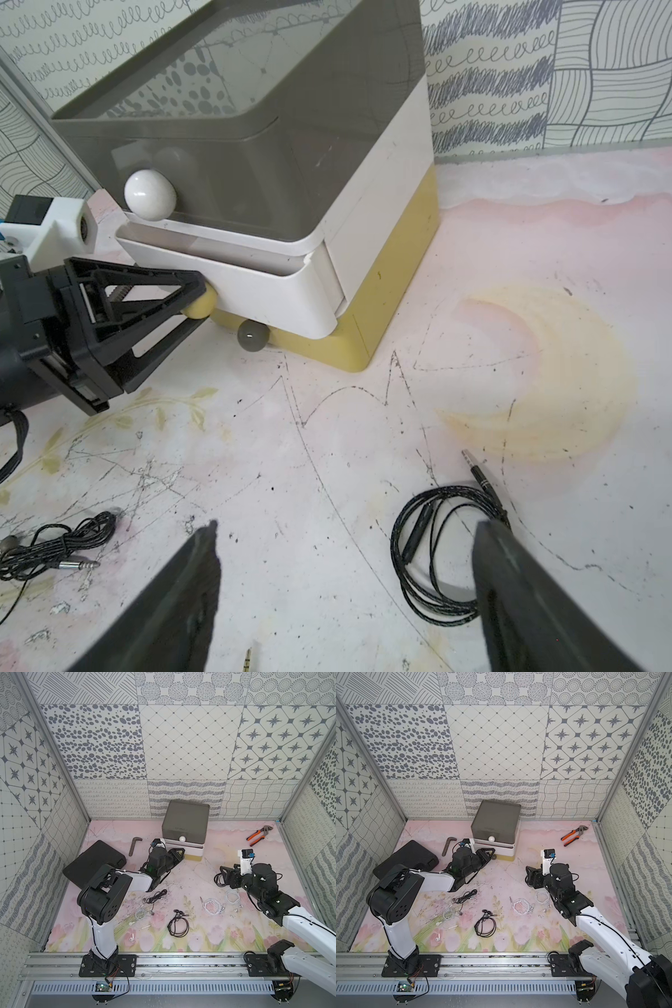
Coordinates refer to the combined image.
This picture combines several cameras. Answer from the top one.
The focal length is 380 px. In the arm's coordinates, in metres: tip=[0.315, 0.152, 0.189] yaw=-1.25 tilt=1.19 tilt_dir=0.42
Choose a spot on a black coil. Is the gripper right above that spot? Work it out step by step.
Black coil: pixel (398, 552)
Where the gripper would land: (421, 619)
Gap right in the image ~ -0.009 m
Gap up in the image ~ 0.033 m
Image right, in the arm's axes = (cos(yaw), sin(yaw)) = (cos(-1.25), sin(-1.25)) = (0.315, -0.949)
Image up, in the arm's axes = (-sin(yaw), cos(yaw)) = (0.949, 0.315)
Move = gap right * image right + gap up * image up = -0.009 * (0.315, -0.949) + 0.033 * (0.949, 0.315) = (0.028, 0.019) m
Goal = tip + move = (0.315, 0.152) + (0.028, 0.019) = (0.343, 0.171) m
Length of the move = sqrt(0.028**2 + 0.019**2) = 0.034 m
Lined up (within 0.02 m)? 0.034 >= 0.02, so no
